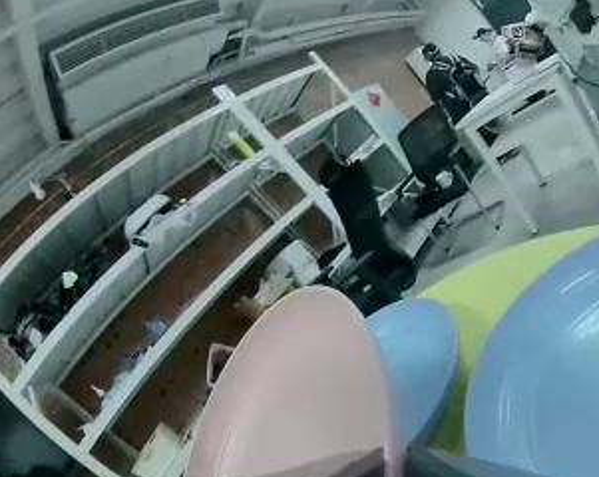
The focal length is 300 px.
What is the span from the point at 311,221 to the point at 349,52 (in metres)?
2.707

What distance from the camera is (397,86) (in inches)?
159.71

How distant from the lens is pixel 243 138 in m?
2.675

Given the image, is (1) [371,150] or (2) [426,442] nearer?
(2) [426,442]

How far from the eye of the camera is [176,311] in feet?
6.898

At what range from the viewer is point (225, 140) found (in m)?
2.586

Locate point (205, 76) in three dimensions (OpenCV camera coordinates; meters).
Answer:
(-0.880, -1.435, 2.727)

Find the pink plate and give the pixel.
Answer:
(291,384)

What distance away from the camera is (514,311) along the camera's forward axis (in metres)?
0.176

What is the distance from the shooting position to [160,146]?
1831 millimetres

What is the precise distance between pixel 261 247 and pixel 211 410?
1621 mm

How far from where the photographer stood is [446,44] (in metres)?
4.281

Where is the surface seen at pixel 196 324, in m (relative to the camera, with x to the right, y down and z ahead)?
(-0.737, 0.570, 2.106)

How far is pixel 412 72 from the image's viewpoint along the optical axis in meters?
4.380

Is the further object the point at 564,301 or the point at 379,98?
the point at 379,98

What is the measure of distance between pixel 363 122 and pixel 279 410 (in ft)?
9.171

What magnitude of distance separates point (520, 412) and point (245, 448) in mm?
186

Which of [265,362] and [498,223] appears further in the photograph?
[498,223]
